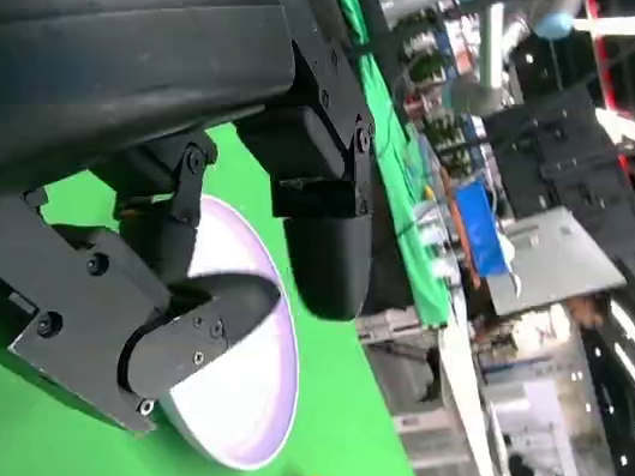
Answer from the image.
Say which is more distant from the camera: the spot at pixel (245,199) or the spot at pixel (93,428). Answer: the spot at pixel (245,199)
From where this photo was taken, how far away is the spot at pixel (211,404) (centimetres)? Spell it out. Answer: thirty-four centimetres
How much extra distance from the camera does the spot at pixel (597,143) have compared with the spot at pixel (327,461) (centimetres)? Spell it out. Answer: one hundred seventy-seven centimetres
Any idea how far the spot at pixel (327,461) is from the spot at pixel (93,428) (centimetres)? Spell it out. Answer: thirty-two centimetres
In this photo, does the spot at pixel (24,278) lie less than 10 centimetres from the point the shot was taken from? Answer: yep
